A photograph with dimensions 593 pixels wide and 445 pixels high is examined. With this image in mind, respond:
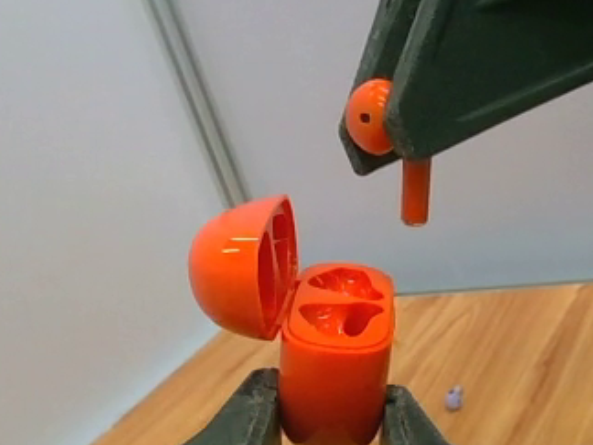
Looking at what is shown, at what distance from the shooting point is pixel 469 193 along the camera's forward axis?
84.1 cm

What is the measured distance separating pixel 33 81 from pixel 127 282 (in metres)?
0.243

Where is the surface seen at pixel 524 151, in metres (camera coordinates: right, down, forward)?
(0.251, -0.078, 0.787)

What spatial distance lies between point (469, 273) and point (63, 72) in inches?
20.82

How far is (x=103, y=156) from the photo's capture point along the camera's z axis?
0.858 metres

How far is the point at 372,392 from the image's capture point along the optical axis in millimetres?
124

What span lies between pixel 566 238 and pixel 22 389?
61.0 centimetres

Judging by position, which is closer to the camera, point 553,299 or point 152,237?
point 553,299

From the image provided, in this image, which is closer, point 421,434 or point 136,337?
point 421,434

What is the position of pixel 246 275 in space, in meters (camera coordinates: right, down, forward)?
(-0.009, 0.010, 0.128)

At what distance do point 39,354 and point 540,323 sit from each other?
512 mm

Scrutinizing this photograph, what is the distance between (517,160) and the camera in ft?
2.605

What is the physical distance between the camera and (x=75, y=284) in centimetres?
80.2

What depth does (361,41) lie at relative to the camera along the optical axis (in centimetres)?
84.2

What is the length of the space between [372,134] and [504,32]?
3.6 cm

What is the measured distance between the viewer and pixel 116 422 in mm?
779

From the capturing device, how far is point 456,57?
0.151 m

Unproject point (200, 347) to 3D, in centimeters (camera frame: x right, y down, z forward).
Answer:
(-12.2, 16.0, 91.1)

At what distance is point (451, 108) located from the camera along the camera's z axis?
15.0cm

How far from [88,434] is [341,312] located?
2.365 feet

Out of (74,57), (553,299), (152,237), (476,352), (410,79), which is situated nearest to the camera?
(410,79)

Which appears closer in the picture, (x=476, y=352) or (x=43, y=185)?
(x=476, y=352)

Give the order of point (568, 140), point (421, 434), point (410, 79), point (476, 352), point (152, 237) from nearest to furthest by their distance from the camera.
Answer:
1. point (421, 434)
2. point (410, 79)
3. point (476, 352)
4. point (568, 140)
5. point (152, 237)
